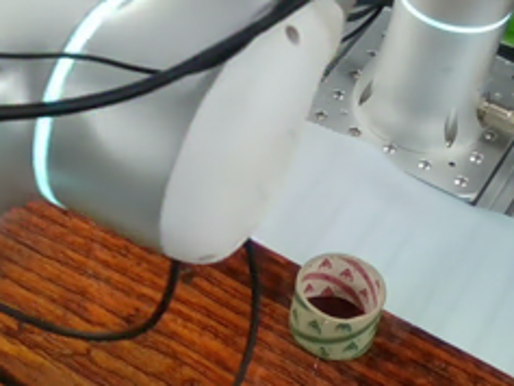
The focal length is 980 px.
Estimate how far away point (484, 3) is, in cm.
99.4
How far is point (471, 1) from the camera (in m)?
0.990
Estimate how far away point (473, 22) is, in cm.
101.2
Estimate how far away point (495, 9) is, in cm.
100.6
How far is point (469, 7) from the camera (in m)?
0.996
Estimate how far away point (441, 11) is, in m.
1.007
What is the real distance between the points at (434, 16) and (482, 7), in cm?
4.9
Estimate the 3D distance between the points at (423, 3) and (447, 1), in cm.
2.8
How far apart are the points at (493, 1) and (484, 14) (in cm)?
1.6
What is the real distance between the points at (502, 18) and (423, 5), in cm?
8.4
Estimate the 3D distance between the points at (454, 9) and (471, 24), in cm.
2.7
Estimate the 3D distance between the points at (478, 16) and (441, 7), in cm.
3.9
